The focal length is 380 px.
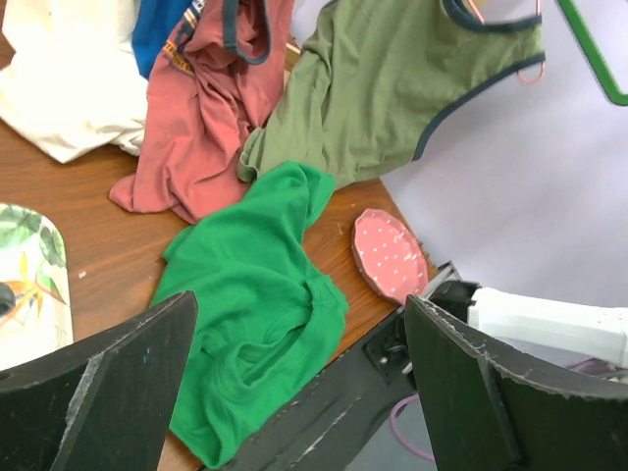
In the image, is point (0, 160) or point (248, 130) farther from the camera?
point (248, 130)

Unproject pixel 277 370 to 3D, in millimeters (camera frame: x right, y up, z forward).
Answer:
(-52, -158, 458)

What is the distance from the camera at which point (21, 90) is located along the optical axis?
39.6cm

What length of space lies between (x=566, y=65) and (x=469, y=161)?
232mm

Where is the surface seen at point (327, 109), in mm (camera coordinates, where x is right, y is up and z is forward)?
(12, 227, 671)

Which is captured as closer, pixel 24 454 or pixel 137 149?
pixel 24 454

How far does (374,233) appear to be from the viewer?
0.740 m

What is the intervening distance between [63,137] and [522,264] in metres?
0.812

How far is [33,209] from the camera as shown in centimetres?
38.7

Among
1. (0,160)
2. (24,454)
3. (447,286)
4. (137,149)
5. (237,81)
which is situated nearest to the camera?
(24,454)

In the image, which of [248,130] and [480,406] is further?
[248,130]

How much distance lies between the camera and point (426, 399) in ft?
0.386

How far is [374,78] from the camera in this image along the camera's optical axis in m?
0.688

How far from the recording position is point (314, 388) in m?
0.501

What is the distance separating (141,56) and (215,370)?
394 millimetres

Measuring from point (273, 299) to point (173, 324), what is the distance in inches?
15.22

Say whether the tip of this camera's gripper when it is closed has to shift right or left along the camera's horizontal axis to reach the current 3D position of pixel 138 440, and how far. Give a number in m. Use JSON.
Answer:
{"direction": "left", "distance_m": 0.040}

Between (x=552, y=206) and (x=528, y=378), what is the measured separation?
0.783m

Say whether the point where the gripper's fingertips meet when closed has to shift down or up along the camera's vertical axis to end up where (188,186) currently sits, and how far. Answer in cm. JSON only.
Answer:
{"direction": "up", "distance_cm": 9.0}

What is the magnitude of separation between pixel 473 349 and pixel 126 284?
0.406 m

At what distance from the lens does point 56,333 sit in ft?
1.133

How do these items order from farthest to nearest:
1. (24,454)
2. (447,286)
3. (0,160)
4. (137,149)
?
(447,286)
(137,149)
(0,160)
(24,454)

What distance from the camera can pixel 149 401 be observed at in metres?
0.107

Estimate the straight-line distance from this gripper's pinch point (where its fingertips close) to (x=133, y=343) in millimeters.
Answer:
65

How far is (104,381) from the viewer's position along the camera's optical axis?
84mm

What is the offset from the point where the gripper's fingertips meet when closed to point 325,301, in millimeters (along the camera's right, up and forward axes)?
(15, -62, 376)

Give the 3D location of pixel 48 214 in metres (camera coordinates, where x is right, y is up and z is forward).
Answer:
(-0.283, 0.025, 0.394)
